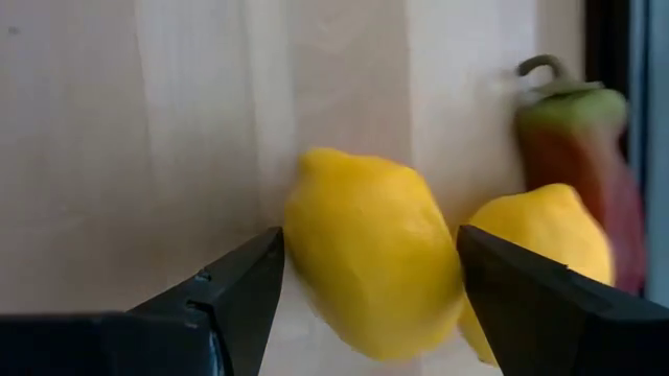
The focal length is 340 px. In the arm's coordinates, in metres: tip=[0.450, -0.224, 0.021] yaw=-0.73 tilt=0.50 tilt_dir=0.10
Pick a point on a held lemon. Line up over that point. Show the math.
Held lemon: pixel (371, 262)
Where the gripper would land: (366, 244)
Error right in the picture ≈ -0.009 m
Error up in the picture ≈ 0.000 m
Picture right, in the arm's axes = (cos(yaw), sin(yaw)) = (cos(-0.73), sin(-0.73)) = (0.745, -0.667)
Picture up, in the arm's axes = (-sin(yaw), cos(yaw)) = (0.667, 0.745)
Move = error right × picture right + error up × picture up = -0.009 × (0.745, -0.667) + 0.000 × (0.667, 0.745) = (-0.007, 0.006) m
Goal = tip + move = (0.450, -0.224) + (-0.007, 0.006) = (0.443, -0.218) m
Length of the move = √((-0.007)² + 0.006²) = 0.009 m
Already lined up (within 0.02 m)? 0.009 < 0.02, so yes
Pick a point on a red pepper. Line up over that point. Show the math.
Red pepper: pixel (575, 147)
Where the gripper would land: (366, 244)
Error right in the picture ≈ 0.088 m
Error up in the picture ≈ 0.034 m
Picture right, in the arm's axes = (cos(yaw), sin(yaw)) = (cos(-0.73), sin(-0.73)) = (0.745, -0.667)
Picture up, in the arm's axes = (-sin(yaw), cos(yaw)) = (0.667, 0.745)
Move = error right × picture right + error up × picture up = 0.088 × (0.745, -0.667) + 0.034 × (0.667, 0.745) = (0.088, -0.033) m
Goal = tip + move = (0.450, -0.224) + (0.088, -0.033) = (0.538, -0.257) m
Length of the move = √(0.088² + (-0.033)²) = 0.094 m
Already lined up (within 0.02 m)? 0.094 ≥ 0.02, so no
